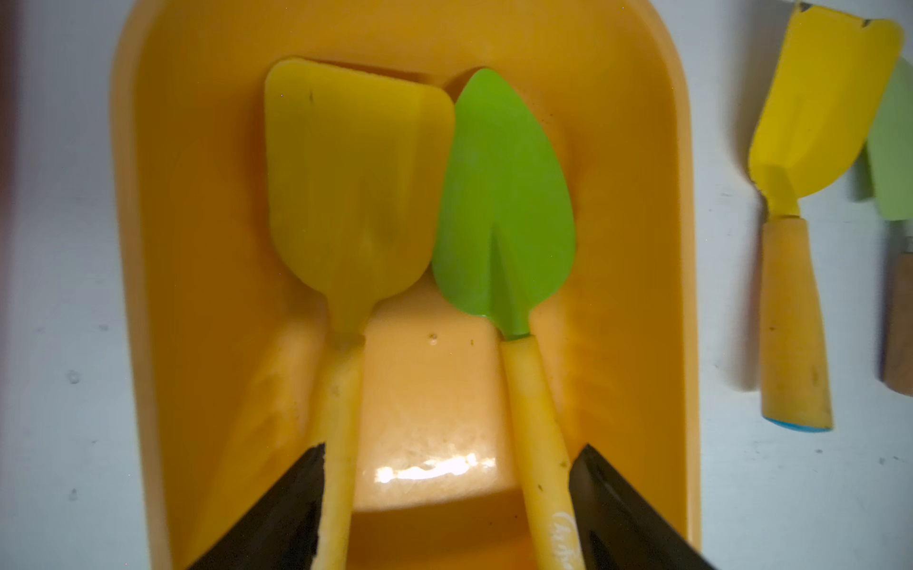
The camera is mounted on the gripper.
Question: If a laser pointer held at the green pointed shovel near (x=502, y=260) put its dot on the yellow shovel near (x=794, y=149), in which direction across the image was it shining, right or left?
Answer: right

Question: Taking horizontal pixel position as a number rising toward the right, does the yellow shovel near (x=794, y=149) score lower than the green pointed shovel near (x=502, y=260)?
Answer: no

